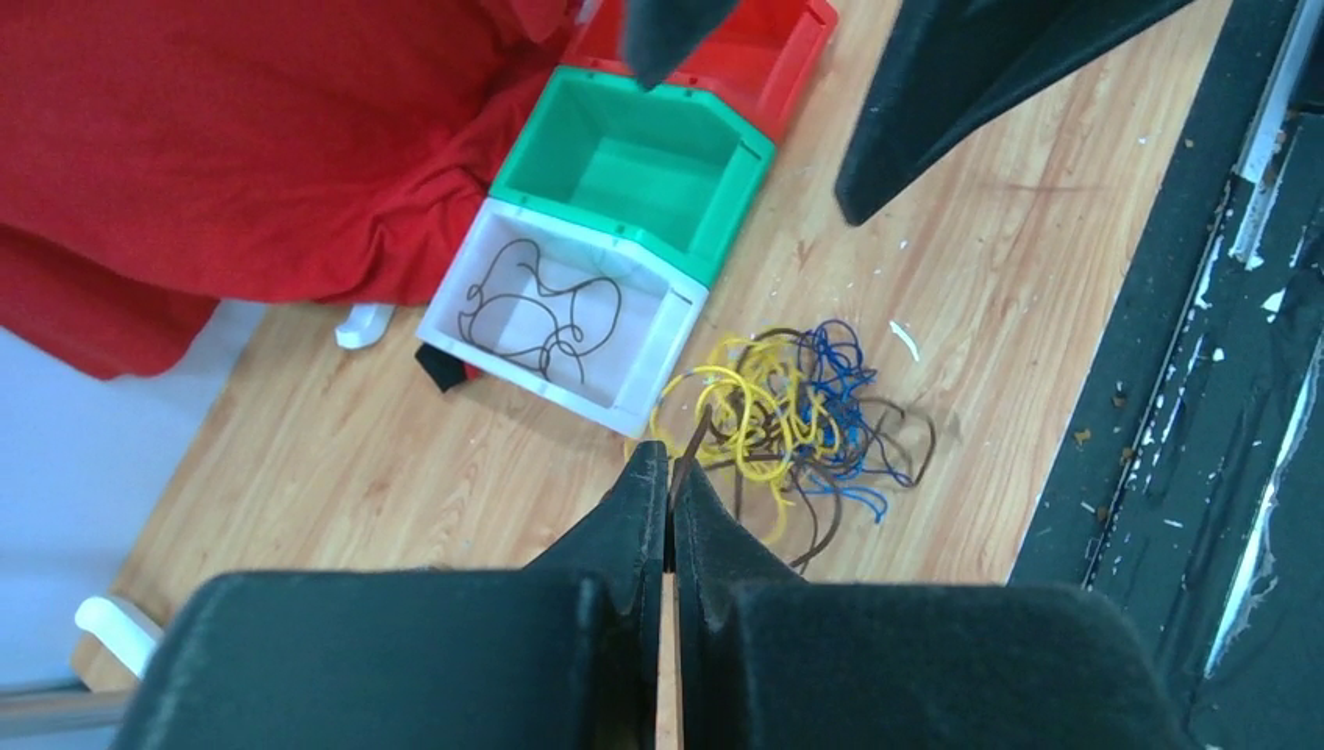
[request] how long is the white bin at (531, 328)
(Unit: mm) Roughly is fine.
[reply] approx. 185mm
[request] Not the length, the width: how wide is the white bin at (531, 328), in mm? Roughly is fine.
[reply] approx. 118mm
[request] Estimate the distance between the camera and the red bin at (751, 63). (Unit: mm) Roughly is fine.
[reply] approx. 561mm
